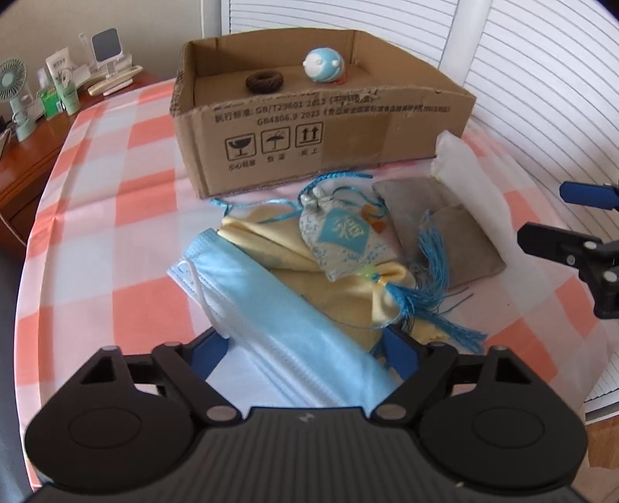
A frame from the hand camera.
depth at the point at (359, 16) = 43.3 centimeters
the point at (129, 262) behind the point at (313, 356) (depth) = 4.9 centimeters
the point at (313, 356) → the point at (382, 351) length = 4.3 centimeters
